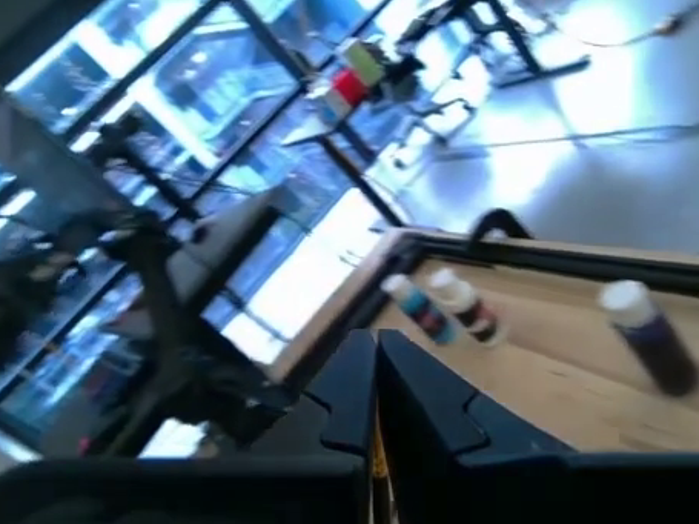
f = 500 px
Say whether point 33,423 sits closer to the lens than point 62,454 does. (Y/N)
N.
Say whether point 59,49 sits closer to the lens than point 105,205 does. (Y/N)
N.
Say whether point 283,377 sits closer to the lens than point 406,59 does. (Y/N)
Y.
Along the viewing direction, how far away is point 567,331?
19.0 in.
